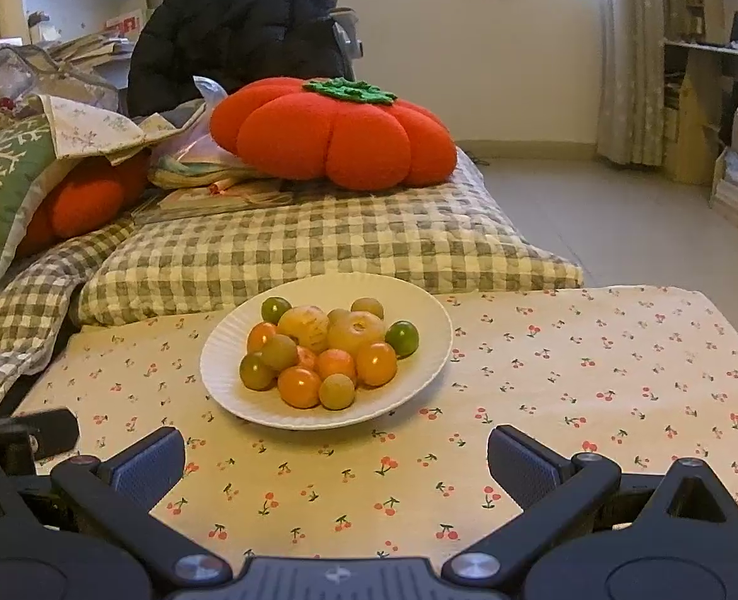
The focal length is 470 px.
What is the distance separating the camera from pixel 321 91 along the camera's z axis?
625 millimetres

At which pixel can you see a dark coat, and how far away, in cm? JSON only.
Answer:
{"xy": [246, 7], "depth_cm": 112.0}

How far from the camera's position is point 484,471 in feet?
1.022

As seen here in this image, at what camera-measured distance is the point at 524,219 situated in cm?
166.8

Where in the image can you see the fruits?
(324, 350)

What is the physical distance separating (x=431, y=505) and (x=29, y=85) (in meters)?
1.243

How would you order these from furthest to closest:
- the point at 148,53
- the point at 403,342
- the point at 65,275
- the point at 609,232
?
the point at 609,232
the point at 148,53
the point at 65,275
the point at 403,342

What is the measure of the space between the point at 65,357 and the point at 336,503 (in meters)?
0.390

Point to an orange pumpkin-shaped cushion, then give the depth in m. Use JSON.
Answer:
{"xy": [334, 136], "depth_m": 0.570}

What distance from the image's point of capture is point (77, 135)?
1.951 ft

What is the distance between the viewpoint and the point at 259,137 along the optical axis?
570 mm

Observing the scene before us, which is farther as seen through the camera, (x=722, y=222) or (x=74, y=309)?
(x=722, y=222)

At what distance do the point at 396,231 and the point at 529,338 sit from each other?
189 millimetres

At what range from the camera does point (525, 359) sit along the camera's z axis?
41.2 centimetres

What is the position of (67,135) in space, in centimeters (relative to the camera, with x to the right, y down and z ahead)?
(-45.6, -26.0, 57.9)

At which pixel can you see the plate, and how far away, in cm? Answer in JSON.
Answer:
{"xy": [422, 360], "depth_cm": 36.9}

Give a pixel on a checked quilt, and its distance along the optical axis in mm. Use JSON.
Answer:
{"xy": [328, 246], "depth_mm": 518}

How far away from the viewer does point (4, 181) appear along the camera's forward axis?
1.648 ft

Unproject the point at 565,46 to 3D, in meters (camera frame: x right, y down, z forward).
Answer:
(1.024, -1.305, 2.007)

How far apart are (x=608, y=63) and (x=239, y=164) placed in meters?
2.102

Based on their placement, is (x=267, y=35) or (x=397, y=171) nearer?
(x=397, y=171)

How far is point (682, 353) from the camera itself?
388 millimetres
